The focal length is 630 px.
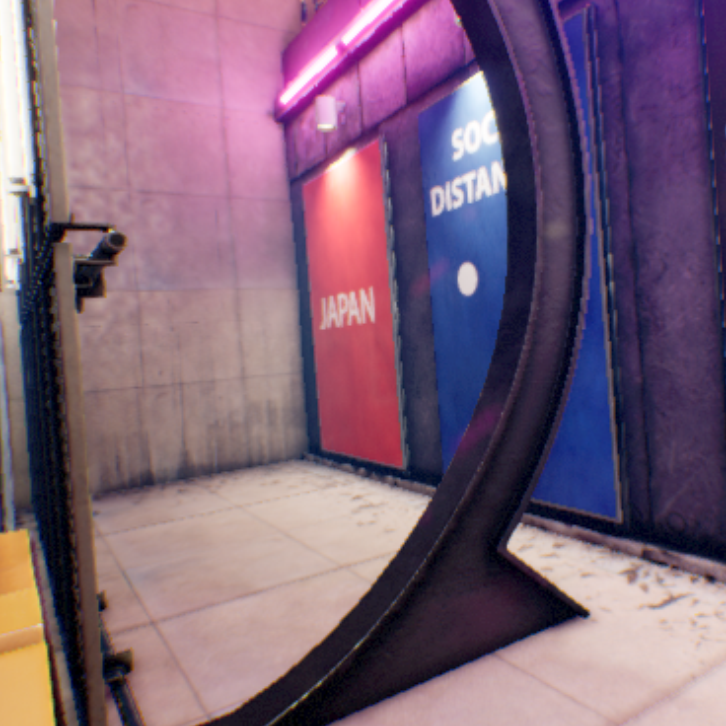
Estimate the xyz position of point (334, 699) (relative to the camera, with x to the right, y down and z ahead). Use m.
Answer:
(-0.12, 1.71, 3.34)

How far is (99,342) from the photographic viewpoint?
9.97m

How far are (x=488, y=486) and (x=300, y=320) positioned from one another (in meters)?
7.92

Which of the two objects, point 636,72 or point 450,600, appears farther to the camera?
point 636,72

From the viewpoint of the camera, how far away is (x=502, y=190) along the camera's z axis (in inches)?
240

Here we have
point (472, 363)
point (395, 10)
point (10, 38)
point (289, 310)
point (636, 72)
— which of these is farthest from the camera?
point (289, 310)

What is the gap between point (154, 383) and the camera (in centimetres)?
1031

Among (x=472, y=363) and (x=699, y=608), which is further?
(x=472, y=363)

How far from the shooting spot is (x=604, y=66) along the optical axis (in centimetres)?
503

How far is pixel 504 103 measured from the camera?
4.00 meters

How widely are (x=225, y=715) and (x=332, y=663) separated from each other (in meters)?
0.55

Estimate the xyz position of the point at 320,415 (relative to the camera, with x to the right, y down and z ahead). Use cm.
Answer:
(-62, 83, 1054)

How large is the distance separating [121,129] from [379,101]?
427 centimetres

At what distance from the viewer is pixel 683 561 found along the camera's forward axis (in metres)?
4.58

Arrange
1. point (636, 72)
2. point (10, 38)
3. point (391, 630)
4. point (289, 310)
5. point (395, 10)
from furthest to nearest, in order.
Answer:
point (289, 310) → point (395, 10) → point (636, 72) → point (10, 38) → point (391, 630)

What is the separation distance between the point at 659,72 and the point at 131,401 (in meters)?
8.49

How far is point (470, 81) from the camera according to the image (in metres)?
6.40

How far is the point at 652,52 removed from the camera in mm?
4593

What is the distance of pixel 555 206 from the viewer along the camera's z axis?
4.08 meters

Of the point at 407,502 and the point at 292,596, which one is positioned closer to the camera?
the point at 292,596

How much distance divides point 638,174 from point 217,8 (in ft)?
28.6

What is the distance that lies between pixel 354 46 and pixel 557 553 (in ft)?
22.7

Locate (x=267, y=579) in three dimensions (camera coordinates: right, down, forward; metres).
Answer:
(-0.76, 1.81, 5.54)
